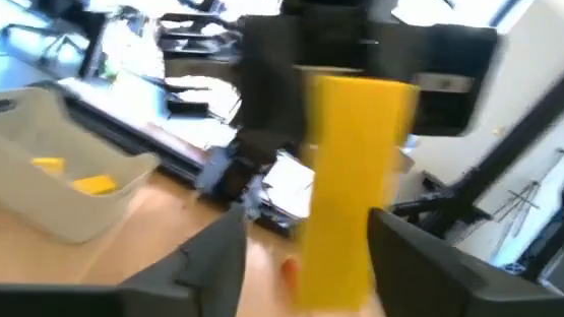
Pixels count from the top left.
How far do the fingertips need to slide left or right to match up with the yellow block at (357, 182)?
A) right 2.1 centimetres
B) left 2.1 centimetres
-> A) right 2.1 centimetres
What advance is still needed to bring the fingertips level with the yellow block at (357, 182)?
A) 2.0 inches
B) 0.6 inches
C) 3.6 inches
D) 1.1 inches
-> B) 0.6 inches
